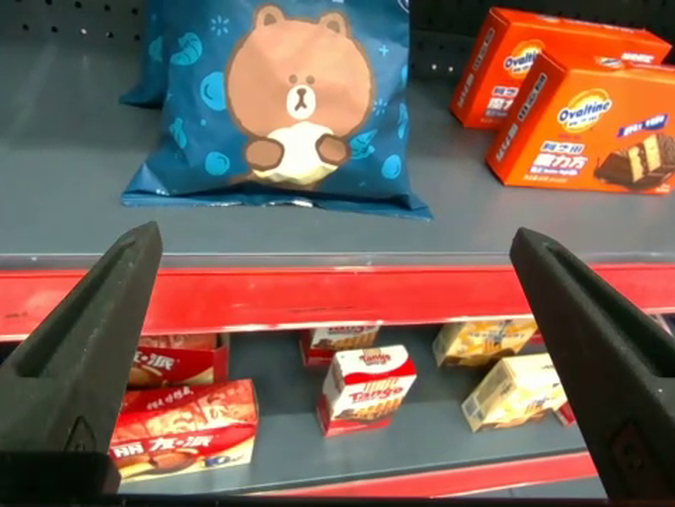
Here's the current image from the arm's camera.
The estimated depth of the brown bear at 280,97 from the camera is 26.0 centimetres.
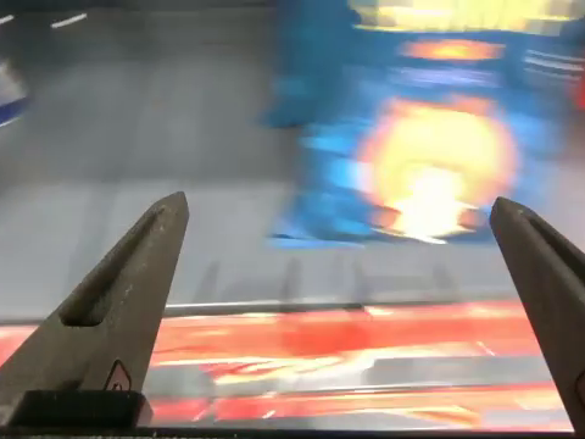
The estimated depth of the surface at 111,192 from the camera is 35.1 centimetres.
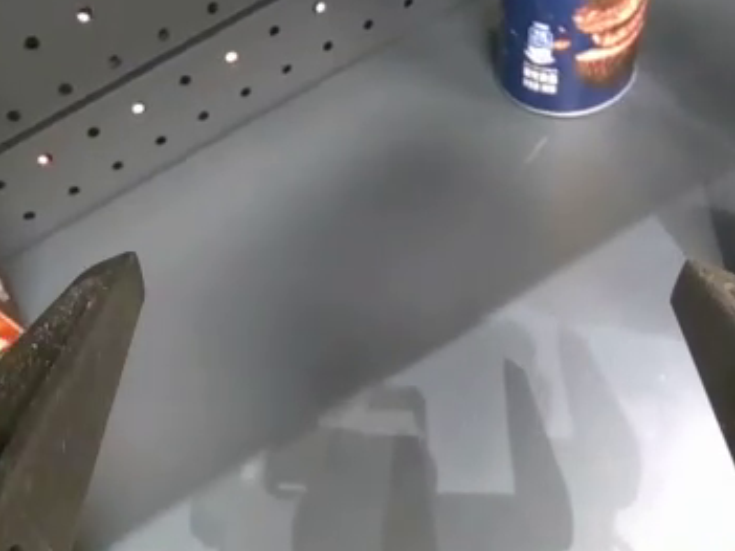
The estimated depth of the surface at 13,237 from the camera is 33.1 centimetres.
